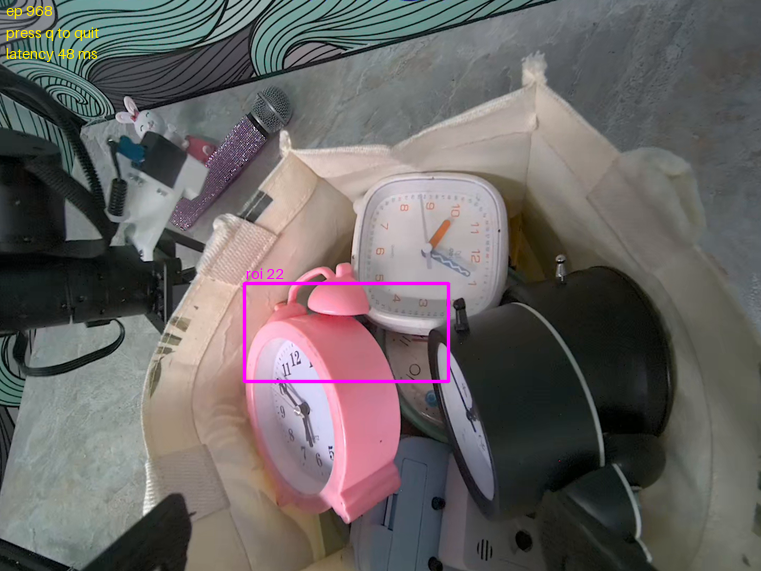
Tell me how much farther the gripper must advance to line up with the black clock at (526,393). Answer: about 1.9 in
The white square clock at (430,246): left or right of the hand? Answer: right
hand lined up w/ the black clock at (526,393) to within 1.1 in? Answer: no
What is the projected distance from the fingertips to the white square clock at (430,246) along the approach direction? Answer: about 5.6 in
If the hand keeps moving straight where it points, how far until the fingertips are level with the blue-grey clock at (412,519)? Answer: about 2.9 in
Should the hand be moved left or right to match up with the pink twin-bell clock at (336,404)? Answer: left
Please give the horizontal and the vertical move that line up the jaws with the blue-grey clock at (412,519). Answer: 1.2 in right, 4.2 in down
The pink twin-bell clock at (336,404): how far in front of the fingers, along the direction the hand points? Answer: about 2.9 in
